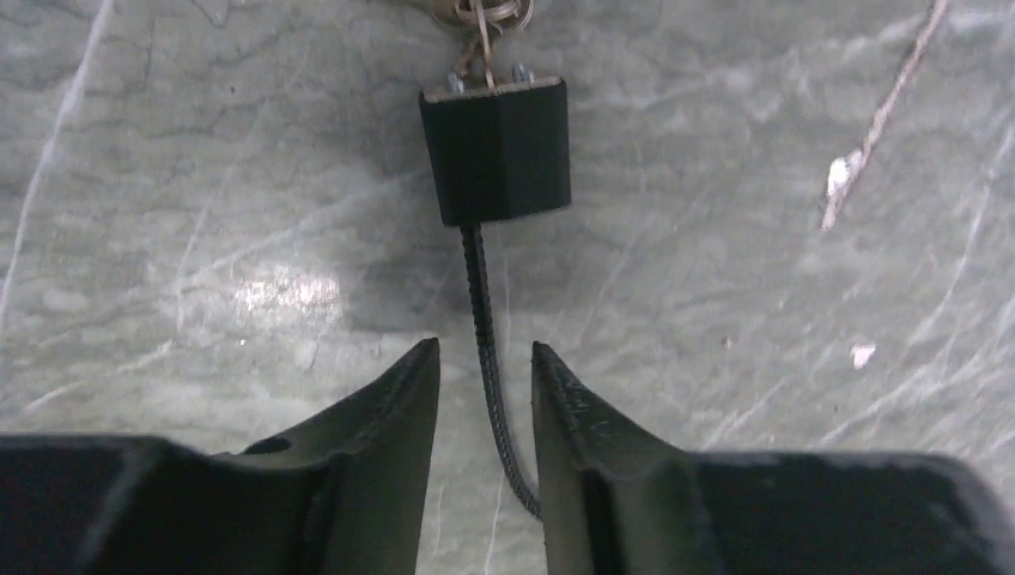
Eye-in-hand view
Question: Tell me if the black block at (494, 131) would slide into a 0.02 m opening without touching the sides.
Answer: No.

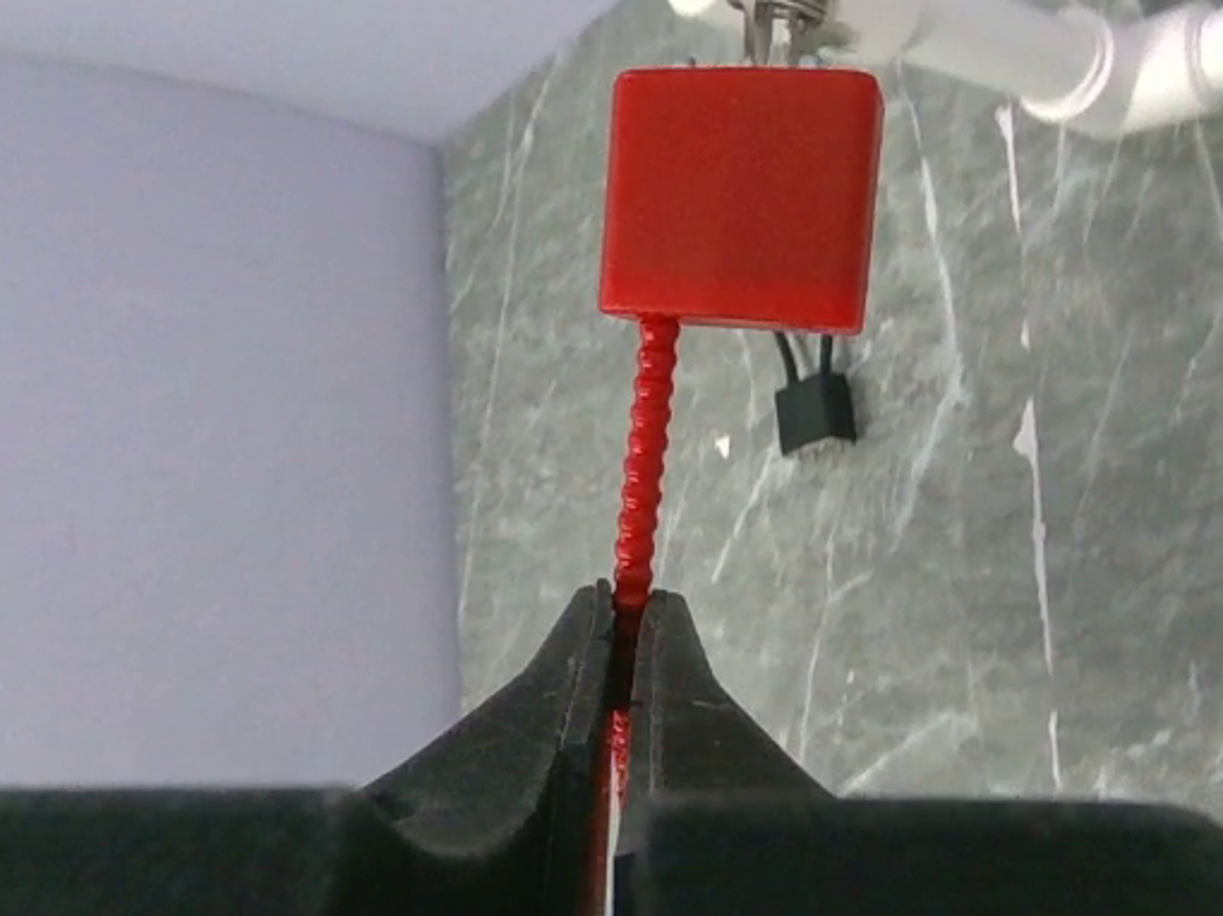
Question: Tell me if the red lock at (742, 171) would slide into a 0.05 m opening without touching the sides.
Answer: Yes.

